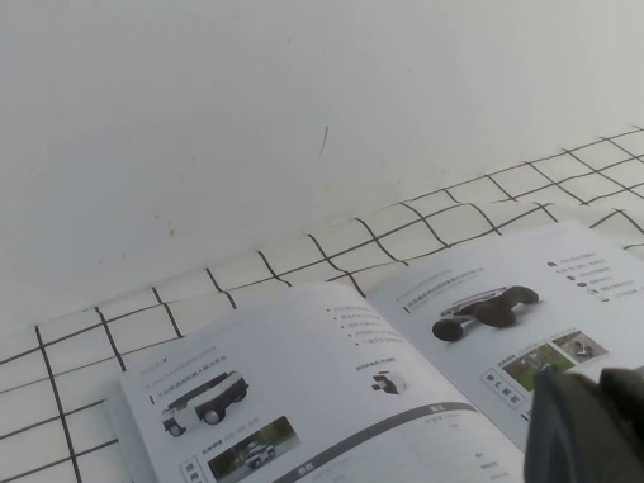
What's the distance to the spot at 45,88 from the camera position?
Looks like 0.462 m.
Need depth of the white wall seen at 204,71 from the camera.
Looks like 0.512 m.
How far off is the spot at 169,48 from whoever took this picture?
The spot at 169,48 sits about 0.489 m away.
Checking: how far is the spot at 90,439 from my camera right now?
Estimated at 0.475 m.
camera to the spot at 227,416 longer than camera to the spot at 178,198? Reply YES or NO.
NO
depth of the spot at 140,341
It's about 0.543 m away.
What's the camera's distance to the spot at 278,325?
The spot at 278,325 sits about 0.516 m away.
